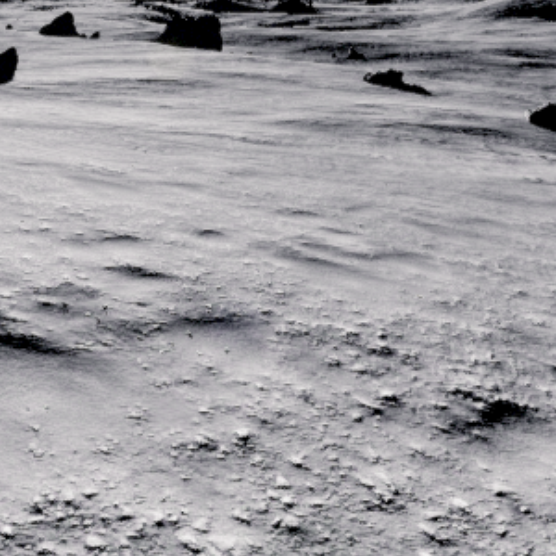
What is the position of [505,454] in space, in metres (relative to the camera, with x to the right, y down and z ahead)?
(1.42, 1.08, 4.33)

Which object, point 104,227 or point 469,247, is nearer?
point 104,227

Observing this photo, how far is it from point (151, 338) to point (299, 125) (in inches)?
828

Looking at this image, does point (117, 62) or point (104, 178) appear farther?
point (117, 62)

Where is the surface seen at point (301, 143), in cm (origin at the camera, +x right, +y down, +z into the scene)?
(74, -454, 1958)

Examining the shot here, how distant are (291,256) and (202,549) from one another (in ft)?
15.9

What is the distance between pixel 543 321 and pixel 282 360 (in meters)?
3.72

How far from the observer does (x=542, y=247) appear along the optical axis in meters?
10.7

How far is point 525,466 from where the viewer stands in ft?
14.0

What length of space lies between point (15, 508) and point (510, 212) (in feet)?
40.6

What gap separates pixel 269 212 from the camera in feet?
31.8

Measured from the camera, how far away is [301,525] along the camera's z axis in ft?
10.5

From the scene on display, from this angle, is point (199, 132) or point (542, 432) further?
point (199, 132)

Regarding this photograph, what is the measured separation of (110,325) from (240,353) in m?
1.03

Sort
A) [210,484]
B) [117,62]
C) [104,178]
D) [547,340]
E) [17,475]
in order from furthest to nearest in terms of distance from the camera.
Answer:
[117,62] > [104,178] > [547,340] > [210,484] > [17,475]

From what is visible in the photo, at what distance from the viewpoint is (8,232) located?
6.08 metres

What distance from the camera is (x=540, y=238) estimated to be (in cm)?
1141

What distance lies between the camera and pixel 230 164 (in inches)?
551

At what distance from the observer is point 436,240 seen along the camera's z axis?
10041 millimetres

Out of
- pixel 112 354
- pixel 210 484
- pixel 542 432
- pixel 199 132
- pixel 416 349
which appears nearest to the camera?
pixel 210 484

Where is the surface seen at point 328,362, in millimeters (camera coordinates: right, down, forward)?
(370, 619, 4948)

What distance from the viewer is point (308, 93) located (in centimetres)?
3644

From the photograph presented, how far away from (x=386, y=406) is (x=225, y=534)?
1.83 meters
